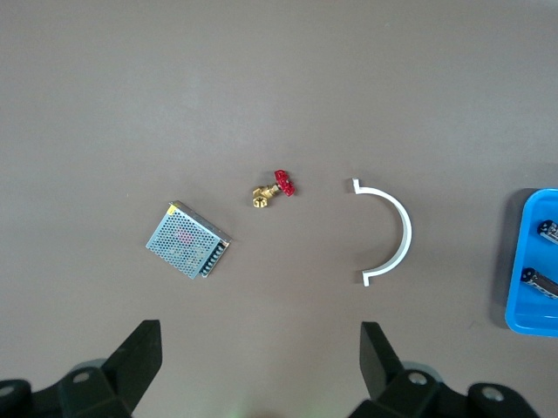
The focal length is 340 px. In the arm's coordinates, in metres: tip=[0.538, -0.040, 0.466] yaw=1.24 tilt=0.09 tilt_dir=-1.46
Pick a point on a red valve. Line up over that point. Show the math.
Red valve: pixel (283, 182)
Spot straight below the gripper: (297, 213)
Error right in the image ~ -0.022 m
Error up in the image ~ 0.060 m
Image right, in the arm's axes = (cos(yaw), sin(yaw)) = (cos(1.24), sin(1.24)) = (0.325, 0.946)
Image up, in the arm's axes = (-sin(yaw), cos(yaw)) = (-0.946, 0.325)
Move = error right * image right + error up * image up = -0.022 * (0.325, 0.946) + 0.060 * (-0.946, 0.325) = (-0.064, -0.001) m
New position = tip + move = (0.538, -0.040) + (-0.064, -0.001) = (0.474, -0.041) m
Length of the move = sqrt((-0.064)**2 + (-0.001)**2) = 0.064 m
Lined up before moving (within 0.02 m)? 0.064 >= 0.02, so no
